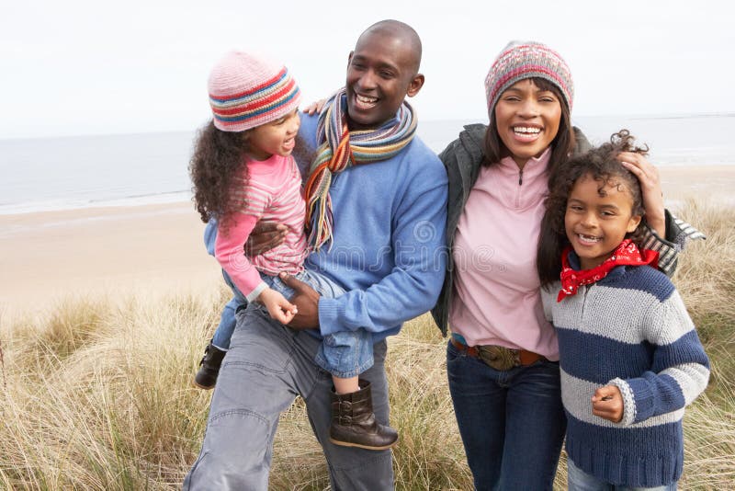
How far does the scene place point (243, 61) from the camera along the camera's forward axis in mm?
2385

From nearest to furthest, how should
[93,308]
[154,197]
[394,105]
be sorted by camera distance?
1. [394,105]
2. [93,308]
3. [154,197]

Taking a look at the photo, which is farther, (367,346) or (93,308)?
(93,308)

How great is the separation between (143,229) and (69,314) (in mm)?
9428

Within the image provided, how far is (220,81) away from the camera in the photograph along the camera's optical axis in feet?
7.82

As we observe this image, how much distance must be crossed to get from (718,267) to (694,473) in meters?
3.53

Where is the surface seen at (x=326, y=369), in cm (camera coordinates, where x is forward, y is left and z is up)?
(247, 16, -47)

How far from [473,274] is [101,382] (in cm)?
250

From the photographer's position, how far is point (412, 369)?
4.53 meters

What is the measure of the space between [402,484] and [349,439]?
956 millimetres

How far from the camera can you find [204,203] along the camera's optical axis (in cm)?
243

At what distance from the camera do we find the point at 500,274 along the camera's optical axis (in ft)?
8.40

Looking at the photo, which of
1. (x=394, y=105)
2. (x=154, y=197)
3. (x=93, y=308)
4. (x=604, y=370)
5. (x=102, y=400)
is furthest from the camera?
(x=154, y=197)

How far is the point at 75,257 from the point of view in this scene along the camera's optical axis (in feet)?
39.6

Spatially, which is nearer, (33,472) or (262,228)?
(262,228)

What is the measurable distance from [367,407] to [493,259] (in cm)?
76

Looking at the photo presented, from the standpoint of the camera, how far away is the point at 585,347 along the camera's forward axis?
7.59 feet

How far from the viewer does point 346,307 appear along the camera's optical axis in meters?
2.41

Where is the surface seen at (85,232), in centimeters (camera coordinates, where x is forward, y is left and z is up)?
(1477, 642, 30)

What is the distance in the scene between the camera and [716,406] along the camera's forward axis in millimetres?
3770

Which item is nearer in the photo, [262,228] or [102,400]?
[262,228]

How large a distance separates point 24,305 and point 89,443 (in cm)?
545

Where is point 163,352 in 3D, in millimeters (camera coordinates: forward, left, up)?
(4344, 1370, -718)
